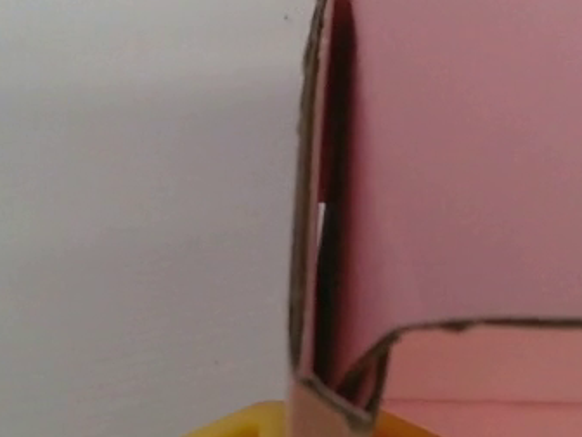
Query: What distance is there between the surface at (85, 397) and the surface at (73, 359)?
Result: 13 mm
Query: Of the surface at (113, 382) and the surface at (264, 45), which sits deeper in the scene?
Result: The surface at (264, 45)
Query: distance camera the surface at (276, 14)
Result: 305 mm
